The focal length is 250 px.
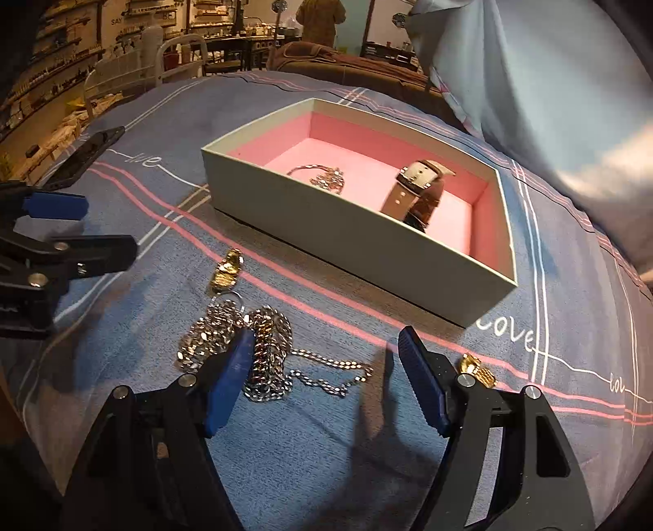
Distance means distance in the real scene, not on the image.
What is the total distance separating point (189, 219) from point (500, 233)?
0.714 ft

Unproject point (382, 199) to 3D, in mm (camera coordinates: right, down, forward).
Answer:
(47, -54, 202)

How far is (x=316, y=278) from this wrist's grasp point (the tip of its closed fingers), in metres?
0.034

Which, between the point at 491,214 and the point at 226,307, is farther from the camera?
the point at 491,214

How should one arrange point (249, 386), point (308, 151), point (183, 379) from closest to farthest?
point (183, 379) < point (249, 386) < point (308, 151)

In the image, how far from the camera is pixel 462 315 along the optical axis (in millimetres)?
131

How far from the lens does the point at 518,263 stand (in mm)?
180

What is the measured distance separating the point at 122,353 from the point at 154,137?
0.933ft

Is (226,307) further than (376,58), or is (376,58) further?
(376,58)

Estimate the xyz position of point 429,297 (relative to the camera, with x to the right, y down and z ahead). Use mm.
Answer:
(59, 19, 133)

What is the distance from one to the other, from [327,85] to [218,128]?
0.876 feet

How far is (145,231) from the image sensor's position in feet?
0.493

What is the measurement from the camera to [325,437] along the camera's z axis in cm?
9.5

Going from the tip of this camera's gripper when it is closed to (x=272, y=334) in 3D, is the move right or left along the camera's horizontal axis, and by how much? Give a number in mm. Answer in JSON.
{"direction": "left", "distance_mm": 29}

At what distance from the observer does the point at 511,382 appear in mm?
117

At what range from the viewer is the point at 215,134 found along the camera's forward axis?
24.3 centimetres

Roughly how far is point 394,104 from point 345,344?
0.415 meters

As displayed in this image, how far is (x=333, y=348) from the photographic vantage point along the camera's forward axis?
12.4cm

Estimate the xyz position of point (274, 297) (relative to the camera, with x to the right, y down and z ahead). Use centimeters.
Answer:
(-2.9, 1.8, 13.8)

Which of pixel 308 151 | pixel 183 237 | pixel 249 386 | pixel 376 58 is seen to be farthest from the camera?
pixel 376 58

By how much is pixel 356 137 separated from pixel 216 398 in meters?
0.247

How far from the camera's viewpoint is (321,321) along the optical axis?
13.3cm

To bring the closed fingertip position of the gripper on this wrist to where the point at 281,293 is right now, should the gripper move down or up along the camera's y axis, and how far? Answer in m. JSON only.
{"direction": "up", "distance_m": 0.020}

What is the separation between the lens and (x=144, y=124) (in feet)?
0.886

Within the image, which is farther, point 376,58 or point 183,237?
point 376,58

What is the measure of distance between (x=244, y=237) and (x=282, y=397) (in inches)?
4.07

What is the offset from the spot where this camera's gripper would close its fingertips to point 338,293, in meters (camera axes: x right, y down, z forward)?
(0.006, -0.019, 0.015)
